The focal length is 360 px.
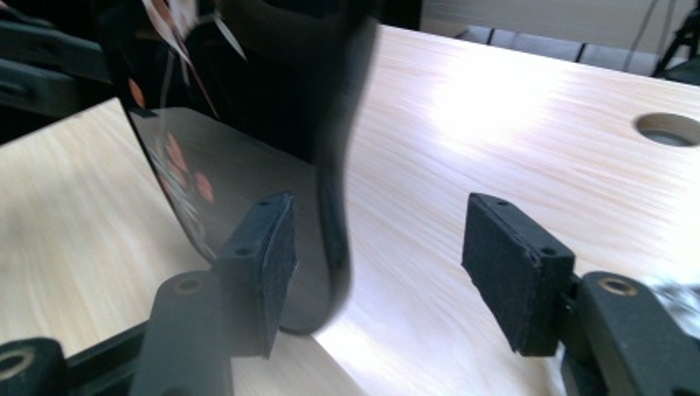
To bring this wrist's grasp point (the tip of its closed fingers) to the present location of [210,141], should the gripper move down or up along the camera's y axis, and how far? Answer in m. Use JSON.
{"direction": "up", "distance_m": 0.032}

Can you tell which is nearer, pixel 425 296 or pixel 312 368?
pixel 312 368

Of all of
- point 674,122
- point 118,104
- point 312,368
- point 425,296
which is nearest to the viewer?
point 312,368

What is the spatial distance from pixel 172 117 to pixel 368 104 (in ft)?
0.784

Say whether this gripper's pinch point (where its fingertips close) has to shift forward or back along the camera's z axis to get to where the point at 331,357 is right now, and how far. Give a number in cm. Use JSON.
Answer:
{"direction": "forward", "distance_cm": 8.3}

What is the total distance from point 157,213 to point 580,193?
33.1 centimetres

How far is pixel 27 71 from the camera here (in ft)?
0.653

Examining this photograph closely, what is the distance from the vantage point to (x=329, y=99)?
0.082 meters

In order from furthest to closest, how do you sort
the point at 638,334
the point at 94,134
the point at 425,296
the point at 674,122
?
the point at 94,134
the point at 674,122
the point at 425,296
the point at 638,334

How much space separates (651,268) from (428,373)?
0.483ft

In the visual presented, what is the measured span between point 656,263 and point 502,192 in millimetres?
98

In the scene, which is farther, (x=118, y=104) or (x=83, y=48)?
(x=118, y=104)

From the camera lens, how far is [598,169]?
271 mm

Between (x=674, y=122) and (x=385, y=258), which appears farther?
(x=674, y=122)

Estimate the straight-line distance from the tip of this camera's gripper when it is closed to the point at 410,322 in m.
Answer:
0.115

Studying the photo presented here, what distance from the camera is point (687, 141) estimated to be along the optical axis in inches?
11.07

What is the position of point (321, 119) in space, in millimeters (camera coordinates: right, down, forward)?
(-7, -19, 86)

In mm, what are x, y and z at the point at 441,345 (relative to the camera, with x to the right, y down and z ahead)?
(50, 80, 192)

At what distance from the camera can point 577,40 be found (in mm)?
1381

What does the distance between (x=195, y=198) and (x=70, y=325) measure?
12.9cm

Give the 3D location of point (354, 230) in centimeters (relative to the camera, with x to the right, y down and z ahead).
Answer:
(0.3, 2.4, 25.9)

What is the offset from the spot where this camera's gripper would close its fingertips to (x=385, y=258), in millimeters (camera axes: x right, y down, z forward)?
(15, 34, 126)

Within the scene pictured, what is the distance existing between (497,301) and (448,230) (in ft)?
0.549

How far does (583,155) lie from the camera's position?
284mm

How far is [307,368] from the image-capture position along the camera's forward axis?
192mm

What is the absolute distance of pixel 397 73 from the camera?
0.427 m

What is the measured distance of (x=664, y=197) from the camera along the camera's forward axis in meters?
0.245
